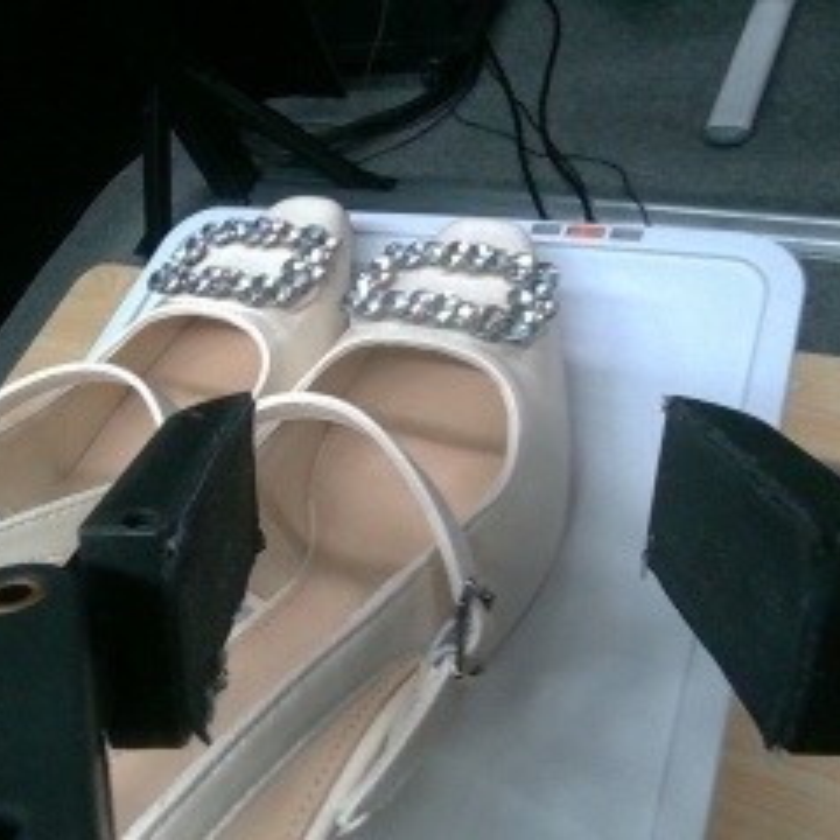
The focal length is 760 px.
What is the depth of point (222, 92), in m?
1.439
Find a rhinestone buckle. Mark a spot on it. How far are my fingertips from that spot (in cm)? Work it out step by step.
Where the fingertips would meet: at (440, 463), depth: about 11.2 cm
Rhinestone buckle: at (512, 323), depth: about 20.8 cm
Forward = object depth - fingertip depth = 20.8 - 11.2 = 9.6 cm
Right of the fingertips: about 2.7 cm
Down from the fingertips: about -3.3 cm
Straight-line distance = sqrt(forward^2 + right^2 + down^2) = sqrt(9.6^2 + 2.7^2 + (-3.3)^2) = 10.5 cm
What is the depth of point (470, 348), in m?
0.201
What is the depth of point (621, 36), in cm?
154.5
